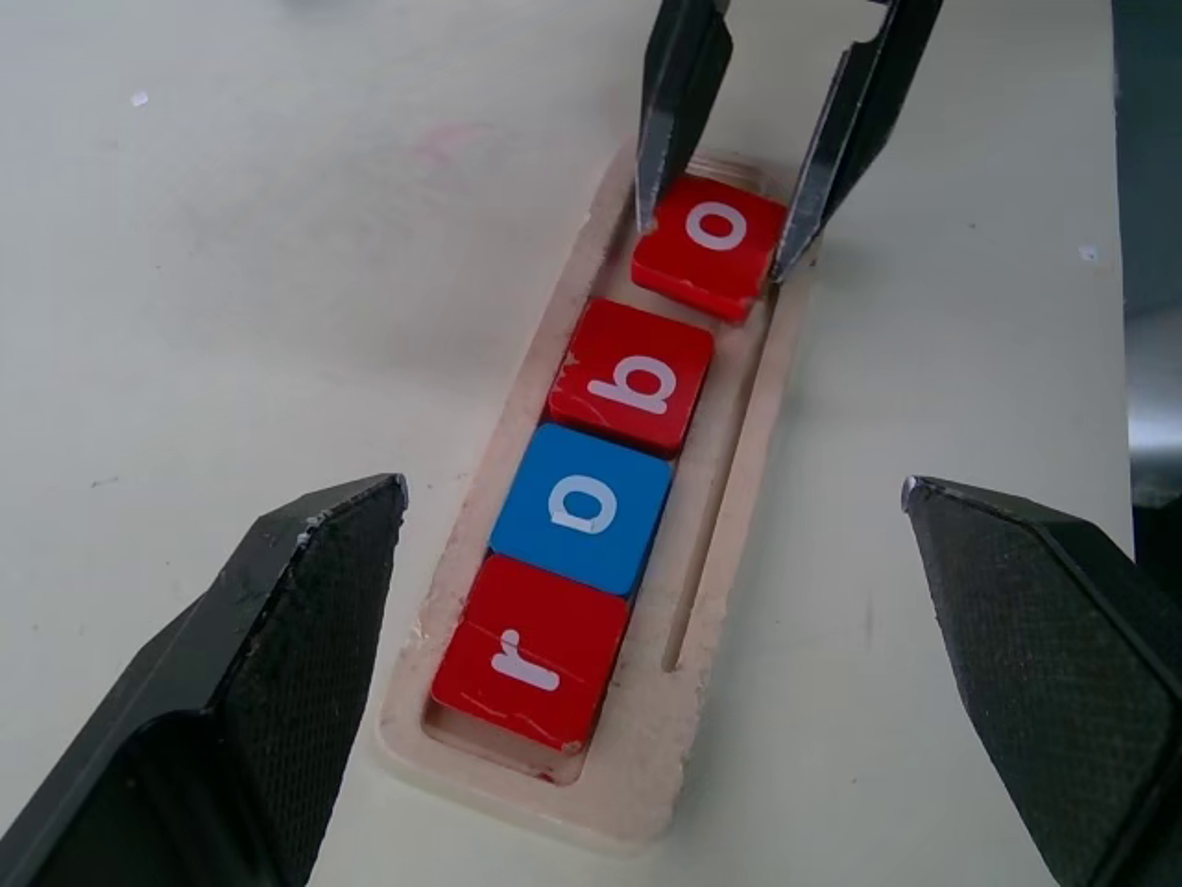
object width the blue block ... 3.1 centimeters
